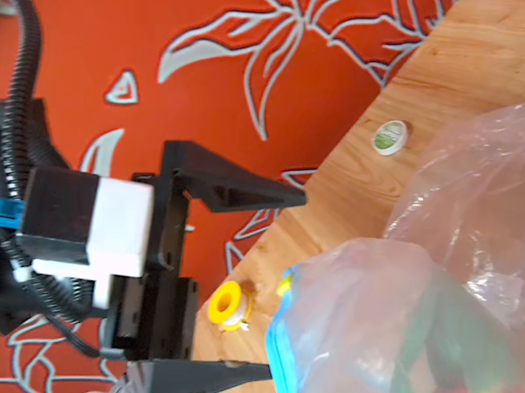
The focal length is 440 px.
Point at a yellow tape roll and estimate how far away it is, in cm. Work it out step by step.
Location: (228, 305)
Edges: (228, 281), (228, 331)
Apparent size = 331 - 281 = 50 px
Physical size ≈ 6.3 cm
Depth = focal length * physical size / apparent size = 440 * 6.3 / 50 = 55.4 cm
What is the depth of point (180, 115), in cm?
57.9
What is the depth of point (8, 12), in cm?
44.6
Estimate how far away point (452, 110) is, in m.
0.54
